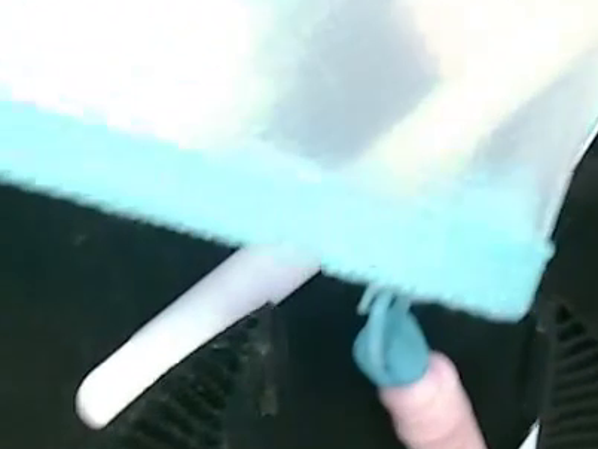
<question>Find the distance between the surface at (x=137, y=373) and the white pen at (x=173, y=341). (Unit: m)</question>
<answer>Looks like 0.010 m.</answer>
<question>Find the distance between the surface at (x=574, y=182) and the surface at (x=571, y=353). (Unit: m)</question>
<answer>Looks like 0.051 m.</answer>
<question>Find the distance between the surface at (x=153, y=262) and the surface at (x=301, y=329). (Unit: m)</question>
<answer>Looks like 0.034 m.</answer>
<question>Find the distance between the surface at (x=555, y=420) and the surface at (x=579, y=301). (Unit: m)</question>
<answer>Looks like 0.065 m.</answer>
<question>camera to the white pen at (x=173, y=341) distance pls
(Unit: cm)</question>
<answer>13.6 cm.</answer>
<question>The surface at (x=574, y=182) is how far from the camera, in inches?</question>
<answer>Depth: 5.7 in.</answer>
